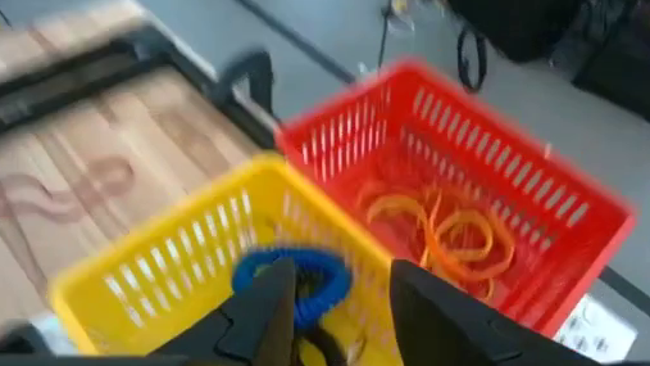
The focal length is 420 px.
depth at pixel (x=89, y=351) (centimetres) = 13.7
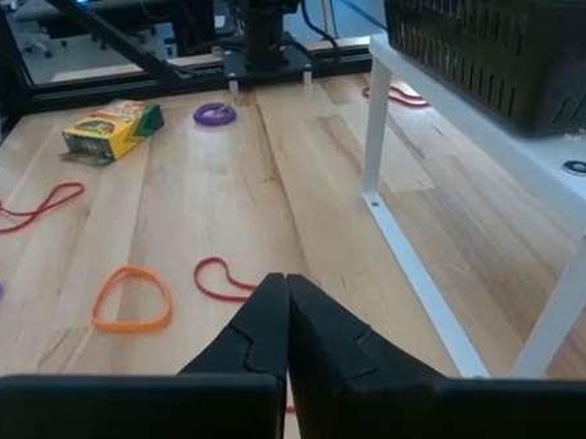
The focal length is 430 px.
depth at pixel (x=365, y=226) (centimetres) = 35.5
